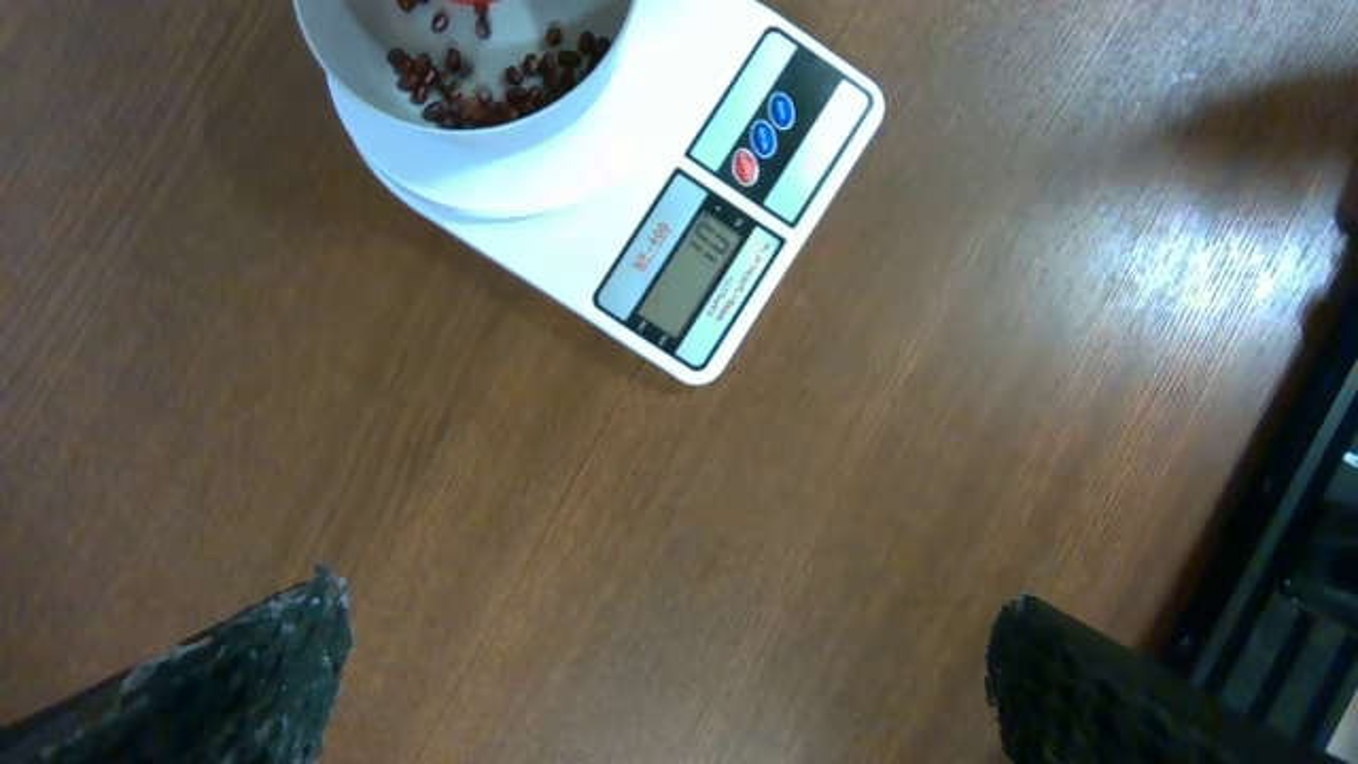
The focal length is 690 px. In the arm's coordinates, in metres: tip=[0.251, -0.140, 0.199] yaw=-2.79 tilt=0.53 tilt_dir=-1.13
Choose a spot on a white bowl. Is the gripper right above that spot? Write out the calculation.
White bowl: pixel (355, 30)
Spot straight below the gripper: (702, 493)
Error right in the picture ≈ -0.127 m
Error up in the picture ≈ 0.173 m
Picture right, in the arm's axes = (cos(yaw), sin(yaw)) = (cos(-2.79), sin(-2.79)) = (-0.939, -0.344)
Picture up, in the arm's axes = (-sin(yaw), cos(yaw)) = (0.344, -0.939)
Move = error right × picture right + error up × picture up = -0.127 × (-0.939, -0.344) + 0.173 × (0.344, -0.939) = (0.179, -0.119) m
Target = tip + move = (0.251, -0.140) + (0.179, -0.119) = (0.430, -0.259) m
Distance to move = √(0.179² + (-0.119)²) = 0.215 m
Lined up (within 0.02 m)? 0.215 ≥ 0.02, so no
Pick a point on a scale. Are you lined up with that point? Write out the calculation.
Scale: pixel (686, 181)
Spot straight below the gripper: (702, 493)
Error right in the picture ≈ -0.007 m
Error up in the picture ≈ 0.132 m
Picture right, in the arm's axes = (cos(yaw), sin(yaw)) = (cos(-2.79), sin(-2.79)) = (-0.939, -0.344)
Picture up, in the arm's axes = (-sin(yaw), cos(yaw)) = (0.344, -0.939)
Move = error right × picture right + error up × picture up = -0.007 × (-0.939, -0.344) + 0.132 × (0.344, -0.939) = (0.052, -0.122) m
Target = tip + move = (0.251, -0.140) + (0.052, -0.122) = (0.303, -0.262) m
Distance to move = √(0.052² + (-0.122)²) = 0.133 m
Lined up (within 0.02 m)? 0.133 ≥ 0.02, so no
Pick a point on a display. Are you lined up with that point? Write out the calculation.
Display: pixel (709, 245)
Spot straight below the gripper: (702, 493)
Error right in the picture ≈ 0.003 m
Error up in the picture ≈ 0.107 m
Picture right, in the arm's axes = (cos(yaw), sin(yaw)) = (cos(-2.79), sin(-2.79)) = (-0.939, -0.344)
Picture up, in the arm's axes = (-sin(yaw), cos(yaw)) = (0.344, -0.939)
Move = error right × picture right + error up × picture up = 0.003 × (-0.939, -0.344) + 0.107 × (0.344, -0.939) = (0.034, -0.102) m
Target = tip + move = (0.251, -0.140) + (0.034, -0.102) = (0.285, -0.242) m
Distance to move = √(0.034² + (-0.102)²) = 0.108 m
Lined up (within 0.02 m)? 0.108 ≥ 0.02, so no
